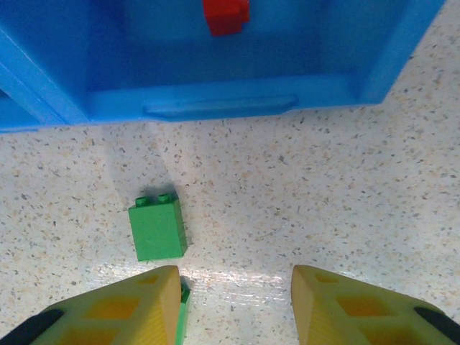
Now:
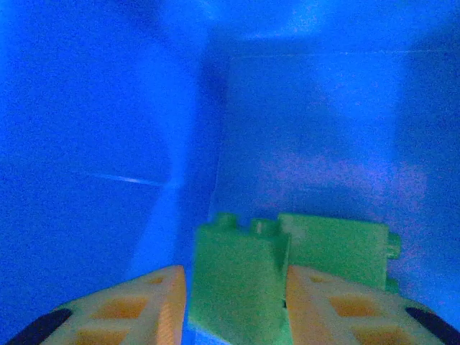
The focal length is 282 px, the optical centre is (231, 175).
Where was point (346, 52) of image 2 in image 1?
out of view
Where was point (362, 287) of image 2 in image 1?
on the gripper
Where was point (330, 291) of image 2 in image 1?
on the gripper
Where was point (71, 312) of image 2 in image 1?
on the gripper
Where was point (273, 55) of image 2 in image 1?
out of view
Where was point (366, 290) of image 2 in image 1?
on the gripper
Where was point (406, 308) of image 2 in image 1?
on the gripper
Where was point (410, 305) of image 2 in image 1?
on the gripper
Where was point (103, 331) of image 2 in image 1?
on the gripper
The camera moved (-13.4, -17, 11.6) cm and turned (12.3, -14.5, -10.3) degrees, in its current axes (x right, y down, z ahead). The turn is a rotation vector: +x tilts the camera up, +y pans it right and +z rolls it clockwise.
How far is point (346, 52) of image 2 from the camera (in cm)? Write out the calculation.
In image 1: out of view, so can't triangulate
Depth by eye ≈ 13.4 cm
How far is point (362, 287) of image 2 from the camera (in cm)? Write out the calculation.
In image 1: it moves with the camera, so can't triangulate
Depth by eye ≈ 7.2 cm
